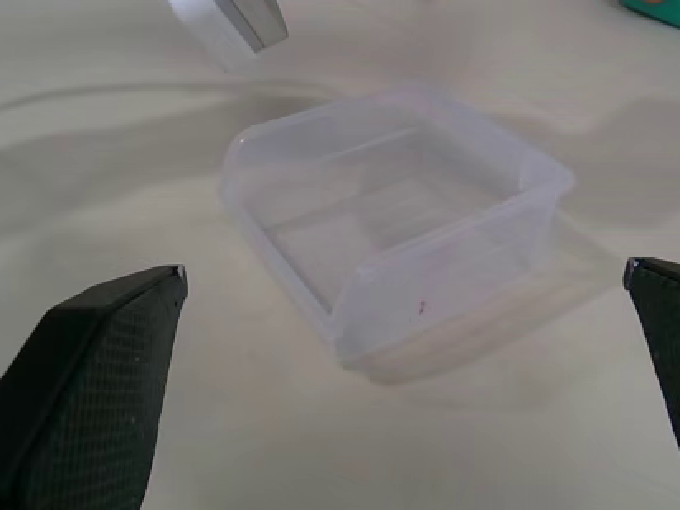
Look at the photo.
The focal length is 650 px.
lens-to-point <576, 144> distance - 0.349 m.
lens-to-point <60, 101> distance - 0.394 m.
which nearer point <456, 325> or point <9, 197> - Point <456, 325>.
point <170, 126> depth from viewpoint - 0.370 m.
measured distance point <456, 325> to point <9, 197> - 0.222 m.
